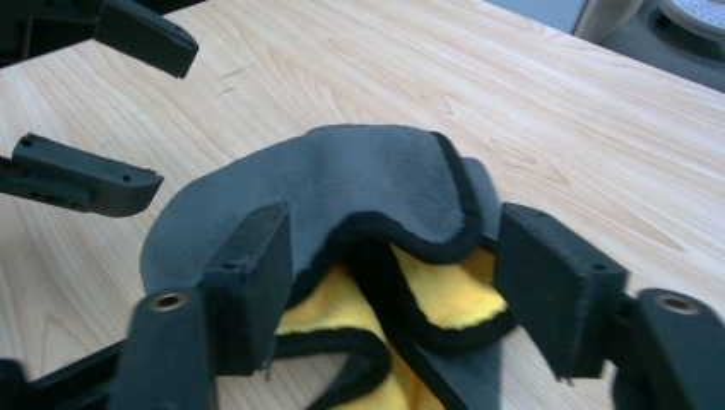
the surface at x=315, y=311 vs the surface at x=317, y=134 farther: the surface at x=317, y=134
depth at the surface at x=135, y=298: 198 millimeters
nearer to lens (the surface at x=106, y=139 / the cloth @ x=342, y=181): the cloth @ x=342, y=181
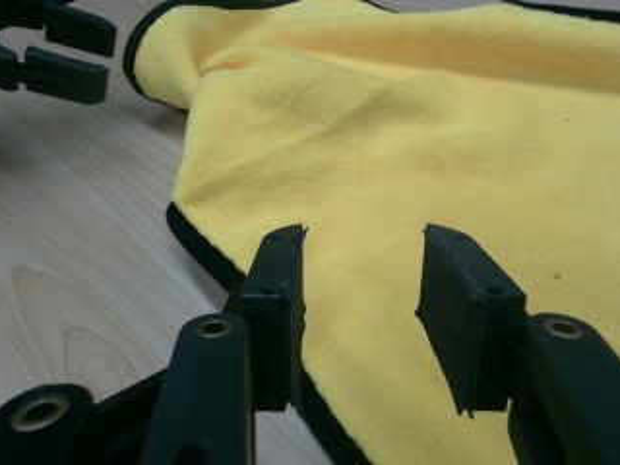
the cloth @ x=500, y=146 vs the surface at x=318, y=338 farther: the cloth @ x=500, y=146
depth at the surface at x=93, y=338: 184 millimeters
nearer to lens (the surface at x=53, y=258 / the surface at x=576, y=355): the surface at x=576, y=355
